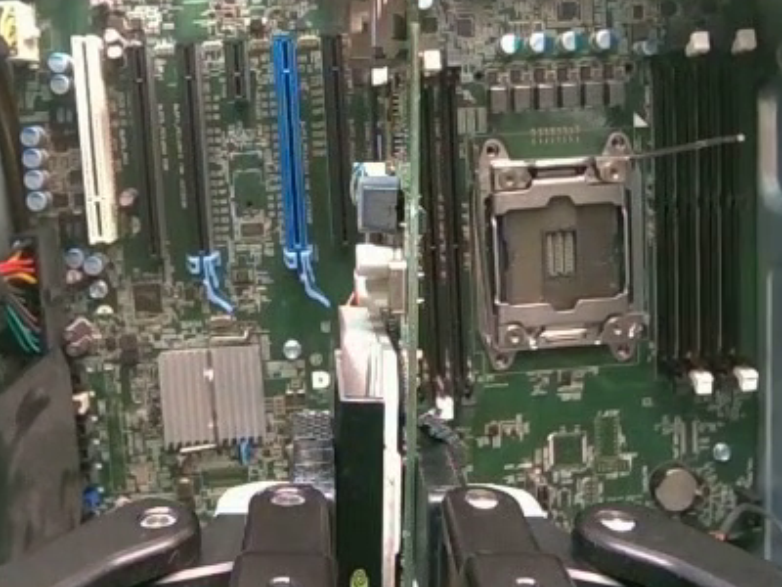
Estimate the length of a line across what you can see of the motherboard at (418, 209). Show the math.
Real span ~ 30.5 cm
Edge pixels: (59, 228), (752, 192)
Apparent span = sqrt((752 - 59)**2 + (228 - 192)**2) = 694 px
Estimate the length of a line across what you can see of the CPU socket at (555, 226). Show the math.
Real span ~ 8.3 cm
Edge pixels: (551, 159), (563, 346)
Apparent span = sqrt((563 - 551)**2 + (346 - 159)**2) = 187 px
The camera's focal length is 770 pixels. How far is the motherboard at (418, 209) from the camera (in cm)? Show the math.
Depth = focal length * real span / apparent span = 770 * 30.5 / 694 = 33.8 cm
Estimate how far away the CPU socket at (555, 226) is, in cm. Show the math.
Depth = focal length * real span / apparent span = 770 * 8.3 / 187 = 34.2 cm
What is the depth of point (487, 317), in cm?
34.0
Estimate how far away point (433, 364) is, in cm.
34.0
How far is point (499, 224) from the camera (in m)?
0.336
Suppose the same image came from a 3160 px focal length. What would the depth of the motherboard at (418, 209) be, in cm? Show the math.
Depth = focal length * real span / apparent span = 3160 * 30.5 / 694 = 138.9 cm
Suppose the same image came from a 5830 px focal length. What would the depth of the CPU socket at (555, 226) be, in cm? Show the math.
Depth = focal length * real span / apparent span = 5830 * 8.3 / 187 = 258.8 cm
